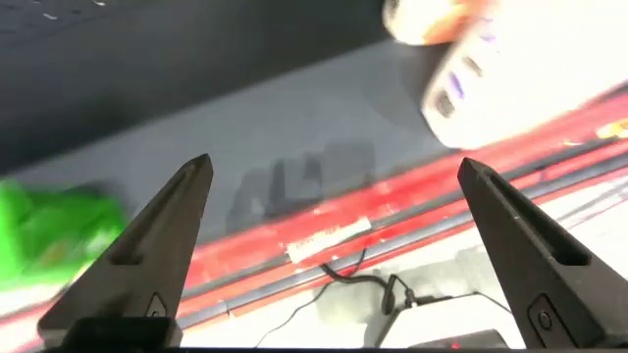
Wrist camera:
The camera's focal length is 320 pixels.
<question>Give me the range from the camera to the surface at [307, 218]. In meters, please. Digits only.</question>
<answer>0.295</answer>
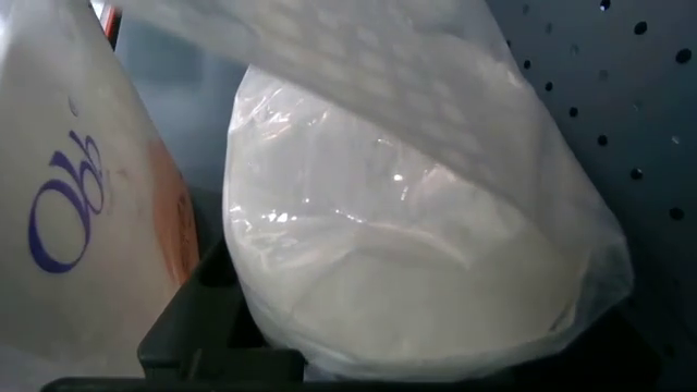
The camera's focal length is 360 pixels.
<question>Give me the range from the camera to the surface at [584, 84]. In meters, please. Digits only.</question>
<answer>0.196</answer>
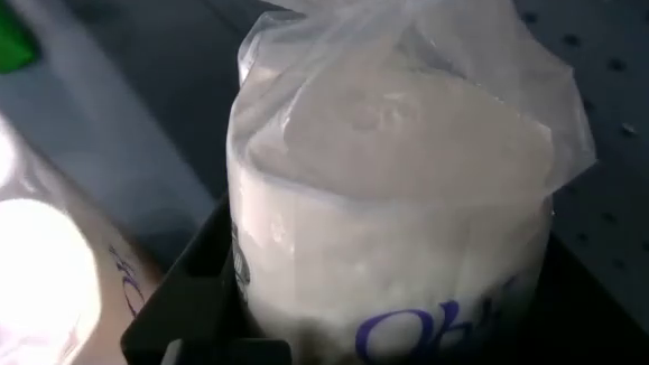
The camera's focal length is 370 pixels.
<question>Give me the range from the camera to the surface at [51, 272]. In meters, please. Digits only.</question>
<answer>0.135</answer>
